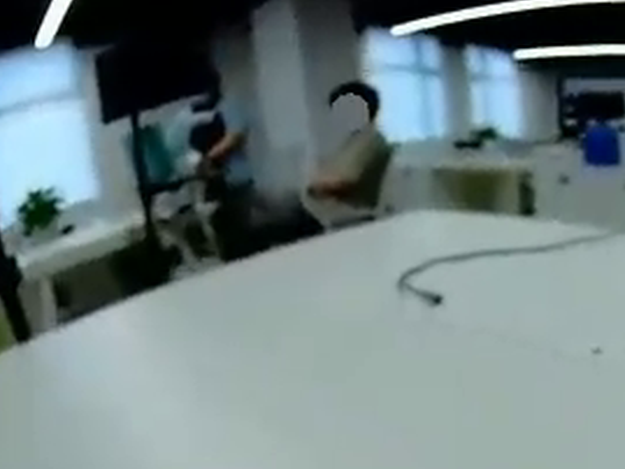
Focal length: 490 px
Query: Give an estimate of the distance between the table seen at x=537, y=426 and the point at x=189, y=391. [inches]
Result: 11.7 inches
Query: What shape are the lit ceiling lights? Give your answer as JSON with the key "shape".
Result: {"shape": "long thin strips"}
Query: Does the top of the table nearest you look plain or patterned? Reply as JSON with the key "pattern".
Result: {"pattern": "plain"}
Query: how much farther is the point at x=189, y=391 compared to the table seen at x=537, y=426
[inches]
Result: 5.1 inches
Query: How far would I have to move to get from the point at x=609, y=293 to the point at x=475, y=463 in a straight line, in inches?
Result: 14.6 inches
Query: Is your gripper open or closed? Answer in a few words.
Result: Can't tell; gripper not in view
